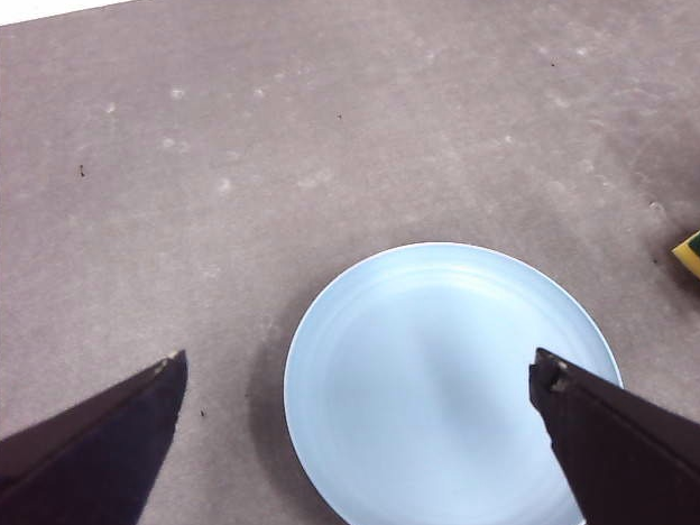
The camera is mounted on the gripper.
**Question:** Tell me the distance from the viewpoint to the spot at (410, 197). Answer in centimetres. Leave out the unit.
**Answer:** 43.6

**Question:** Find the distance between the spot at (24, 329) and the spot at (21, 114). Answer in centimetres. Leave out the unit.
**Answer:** 26.3

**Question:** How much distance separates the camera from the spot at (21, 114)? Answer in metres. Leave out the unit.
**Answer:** 0.520

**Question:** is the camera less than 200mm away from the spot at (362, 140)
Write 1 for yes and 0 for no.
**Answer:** 0

